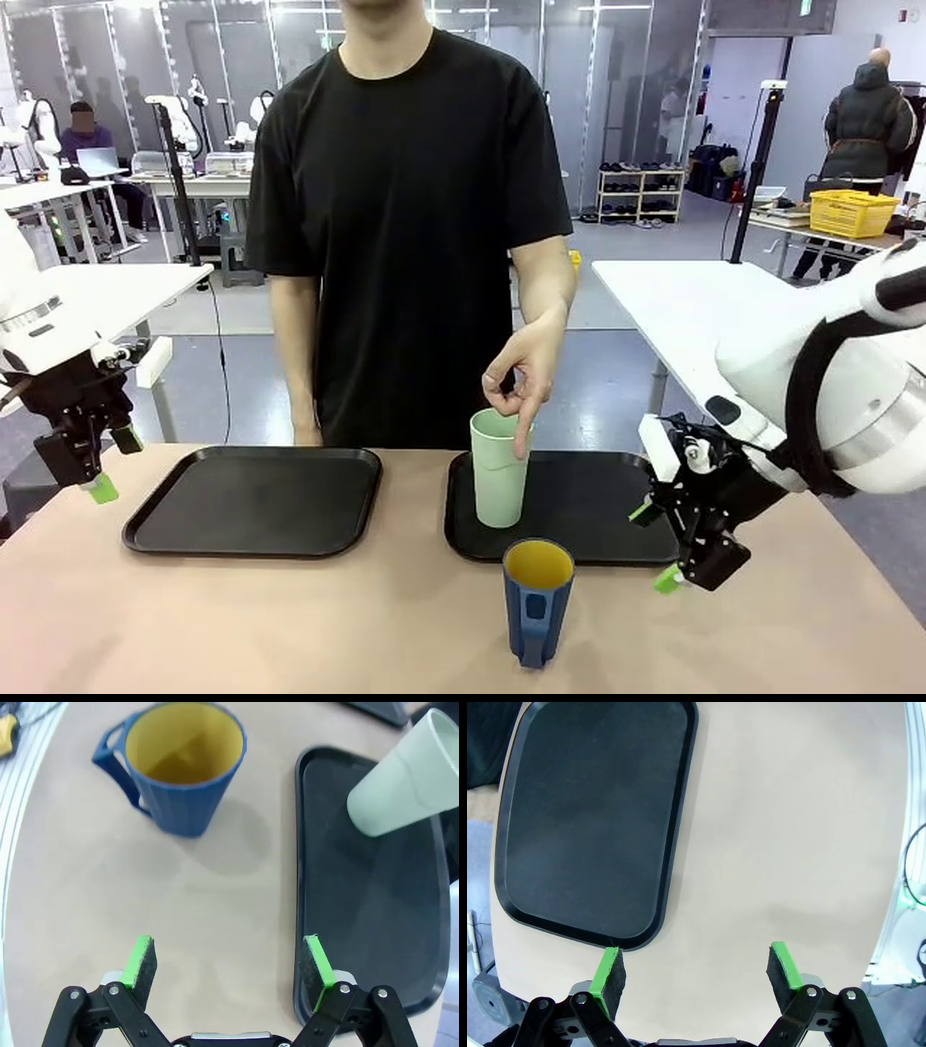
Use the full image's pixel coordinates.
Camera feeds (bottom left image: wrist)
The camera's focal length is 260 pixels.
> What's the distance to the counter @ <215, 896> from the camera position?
About 248 mm
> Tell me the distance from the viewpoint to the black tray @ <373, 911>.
About 272 mm
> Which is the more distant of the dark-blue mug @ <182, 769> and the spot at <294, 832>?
The spot at <294, 832>
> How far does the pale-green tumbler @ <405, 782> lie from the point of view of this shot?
About 183 mm
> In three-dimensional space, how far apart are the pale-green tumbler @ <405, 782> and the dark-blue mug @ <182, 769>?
About 207 mm
